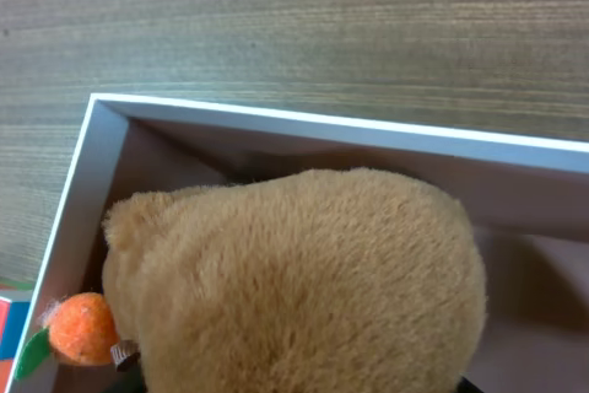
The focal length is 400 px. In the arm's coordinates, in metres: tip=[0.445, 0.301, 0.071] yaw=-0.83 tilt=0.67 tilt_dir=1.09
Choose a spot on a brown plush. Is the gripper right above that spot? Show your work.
Brown plush: pixel (292, 283)
Going straight down, the gripper lands at: (292, 364)
Gap right in the image ≈ 0.008 m
Gap up in the image ≈ 0.018 m
Image right, in the arm's axes = (cos(yaw), sin(yaw)) = (cos(-0.83), sin(-0.83)) = (0.675, -0.738)
Image up, in the arm's axes = (-sin(yaw), cos(yaw)) = (0.738, 0.675)
Move = gap right × image right + gap up × image up = 0.008 × (0.675, -0.738) + 0.018 × (0.738, 0.675) = (0.019, 0.006) m
New position = tip + move = (0.445, 0.301) + (0.019, 0.006) = (0.464, 0.307) m
Distance to move = √(0.019² + 0.006²) = 0.01992 m
Lined up (within 0.02 m)? 0.01992 < 0.02, so yes
